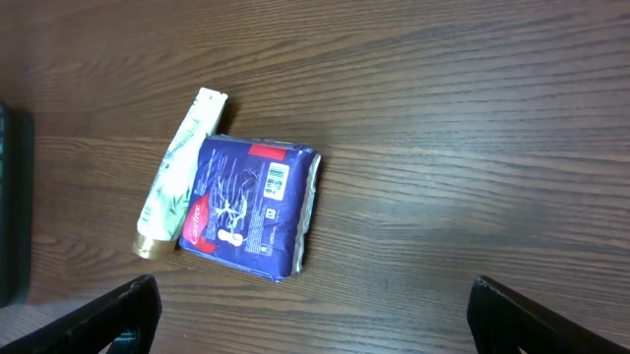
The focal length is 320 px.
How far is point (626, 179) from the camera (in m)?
0.25
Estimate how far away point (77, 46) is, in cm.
51.3
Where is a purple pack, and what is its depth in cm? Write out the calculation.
Pixel: (252, 196)
Edges: (237, 269), (261, 141)
Apparent size = sqrt((261 - 237)^2 + (269 - 141)^2) = 130 px
True size ≈ 12.5 cm
Depth = focal length * true size / apparent size = 320 * 12.5 / 130 = 30.8 cm
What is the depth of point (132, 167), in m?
0.45
